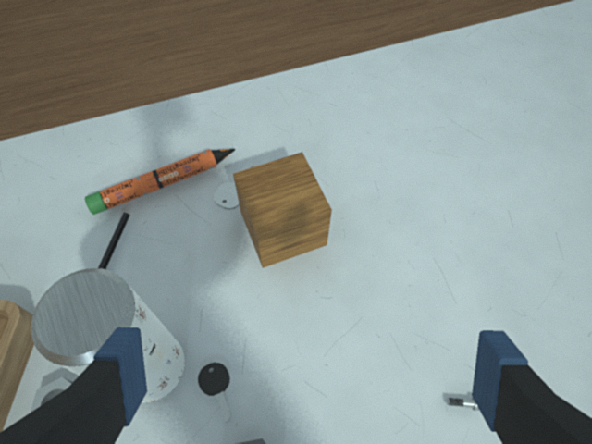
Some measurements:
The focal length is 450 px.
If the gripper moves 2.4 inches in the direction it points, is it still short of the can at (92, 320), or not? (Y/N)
Y
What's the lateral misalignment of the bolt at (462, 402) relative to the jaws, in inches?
4.5 inches right to line up with the bolt at (462, 402).
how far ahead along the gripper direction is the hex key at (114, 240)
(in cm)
Approx. 25.8 centimeters.
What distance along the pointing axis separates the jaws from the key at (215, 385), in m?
0.177 meters forward.
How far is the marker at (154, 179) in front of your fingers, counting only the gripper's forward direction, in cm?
It's 29.4 centimeters.
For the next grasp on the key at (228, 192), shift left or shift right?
Confirmed: left.
